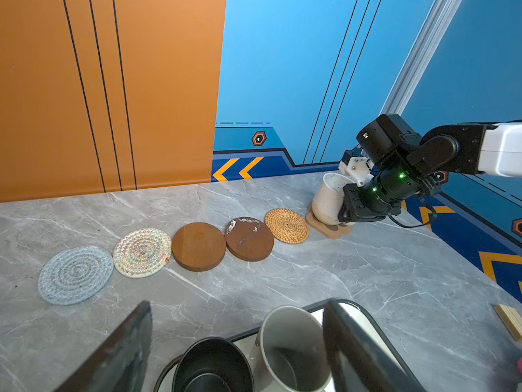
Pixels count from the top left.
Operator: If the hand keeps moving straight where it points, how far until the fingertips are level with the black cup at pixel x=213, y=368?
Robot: 10.3 cm.
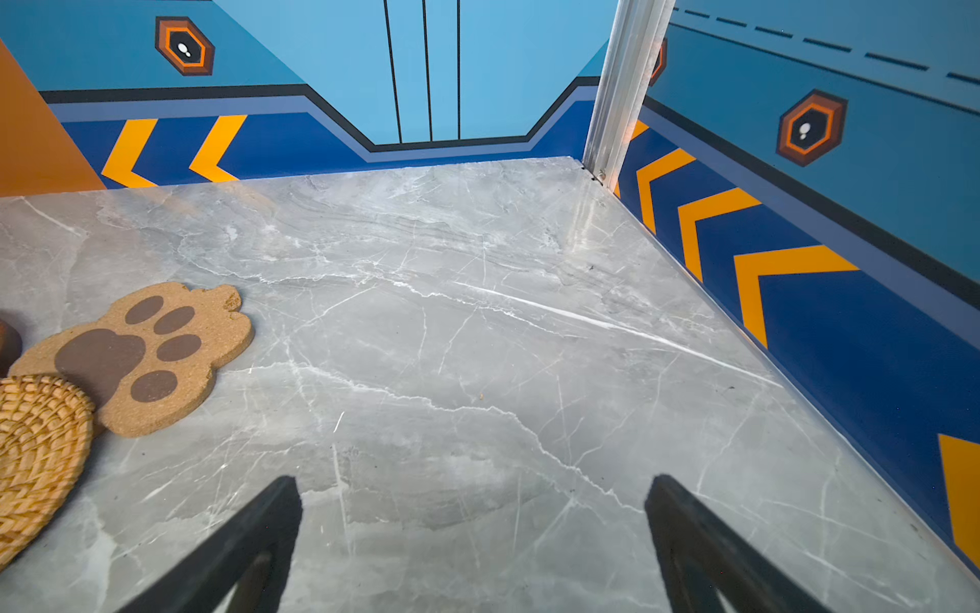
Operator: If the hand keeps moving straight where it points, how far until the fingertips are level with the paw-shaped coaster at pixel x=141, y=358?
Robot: 11.4 cm.
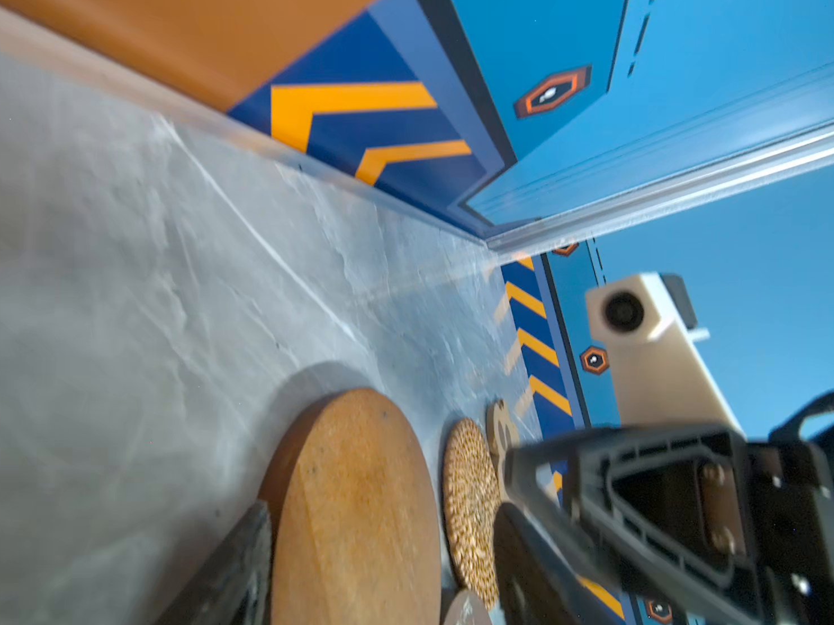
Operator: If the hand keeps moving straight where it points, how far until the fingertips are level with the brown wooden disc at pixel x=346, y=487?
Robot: 2.8 cm.
